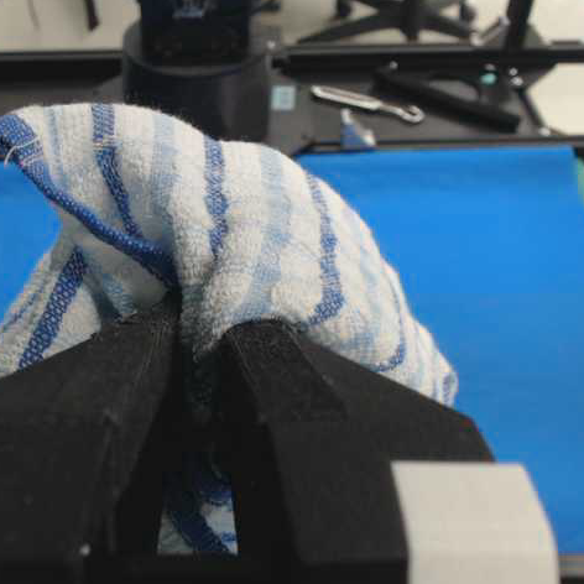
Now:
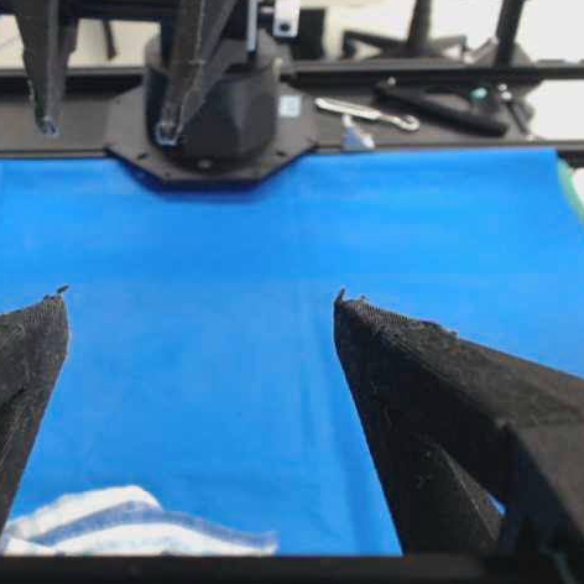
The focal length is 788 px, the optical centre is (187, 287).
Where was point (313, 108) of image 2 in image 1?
[308, 98]
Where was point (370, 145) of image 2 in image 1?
[371, 143]
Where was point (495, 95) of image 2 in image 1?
[505, 81]
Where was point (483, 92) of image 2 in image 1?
[492, 77]
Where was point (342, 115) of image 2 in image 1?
[340, 108]
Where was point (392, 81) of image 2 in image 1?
[394, 65]
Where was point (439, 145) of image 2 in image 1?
[446, 142]
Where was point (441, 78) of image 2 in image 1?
[446, 62]
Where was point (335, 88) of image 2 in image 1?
[332, 73]
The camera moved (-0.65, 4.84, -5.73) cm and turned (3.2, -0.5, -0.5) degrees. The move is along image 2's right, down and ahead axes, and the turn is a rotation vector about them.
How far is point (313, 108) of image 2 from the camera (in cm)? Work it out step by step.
Match in image 1: (308, 98)
Lens distortion: small
Without the rotation = (308, 98) rotated by (-3.2, 0.5, 0.5) degrees = (315, 145)
Disparity in y = 145 - 108 = 37 px
Pixels from centre = 145 - 287 = -142 px
Depth = (focal length × move down - pixels from centre × move ahead) / disparity = (788 × 4.84 - (-142) × (-5.73)) / 37 = (3813.92 - 813.66) / 37 = 3000.26 / 37 = 81.1 cm
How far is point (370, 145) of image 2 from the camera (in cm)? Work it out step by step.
Match in image 1: (371, 143)
Lens distortion: small
Without the rotation = (371, 143) rotated by (-3.2, 0.5, 0.5) degrees = (378, 189)
Disparity in y = 189 - 145 = 44 px
Pixels from centre = 189 - 287 = -98 px
Depth = (focal length × move down - pixels from centre × move ahead) / disparity = (788 × 4.84 - (-98) × (-5.73)) / 44 = (3813.92 - 561.54) / 44 = 3252.38 / 44 = 73.9 cm
